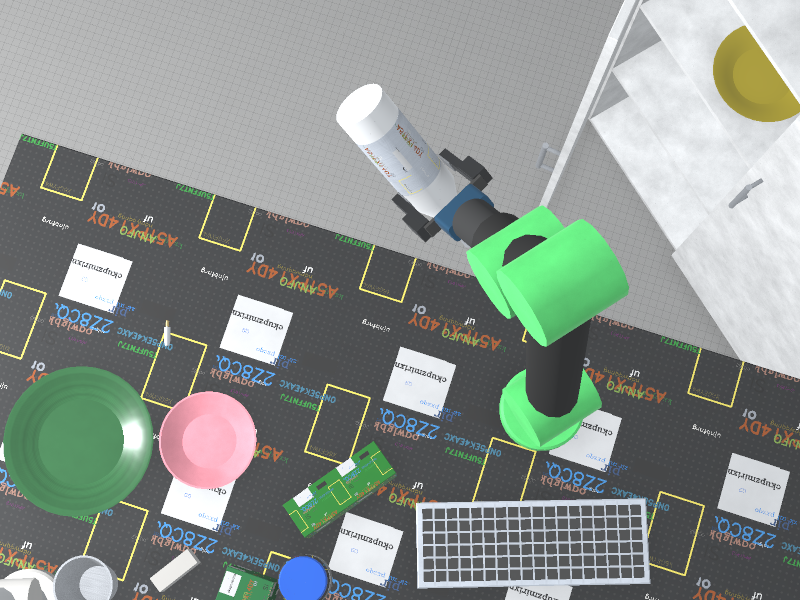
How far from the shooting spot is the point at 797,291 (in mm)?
2383

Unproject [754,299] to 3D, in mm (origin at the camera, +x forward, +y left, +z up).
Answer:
(2607, -710, 1)

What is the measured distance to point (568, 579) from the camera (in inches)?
78.79

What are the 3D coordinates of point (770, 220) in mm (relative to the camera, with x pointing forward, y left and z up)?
(2320, -660, 142)

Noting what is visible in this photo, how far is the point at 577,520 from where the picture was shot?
2.015m

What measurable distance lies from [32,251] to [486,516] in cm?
84.5

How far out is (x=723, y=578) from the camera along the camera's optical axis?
2016 millimetres

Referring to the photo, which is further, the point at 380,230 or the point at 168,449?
the point at 380,230

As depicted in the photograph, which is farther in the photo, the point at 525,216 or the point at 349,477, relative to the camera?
the point at 349,477

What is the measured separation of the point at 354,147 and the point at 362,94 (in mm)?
1205

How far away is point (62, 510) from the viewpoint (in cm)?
201.3

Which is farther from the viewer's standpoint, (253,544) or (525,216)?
(253,544)

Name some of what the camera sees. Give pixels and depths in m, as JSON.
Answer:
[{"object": "cup", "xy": [84, 580], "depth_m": 2.009}, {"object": "bottle", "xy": [397, 149], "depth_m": 1.787}]

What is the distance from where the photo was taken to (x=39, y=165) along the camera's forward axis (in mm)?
2141

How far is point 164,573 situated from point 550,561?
23.24 inches

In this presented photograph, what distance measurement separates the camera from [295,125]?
2998mm

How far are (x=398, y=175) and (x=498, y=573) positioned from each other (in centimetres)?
64.0

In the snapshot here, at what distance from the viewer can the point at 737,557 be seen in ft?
6.633
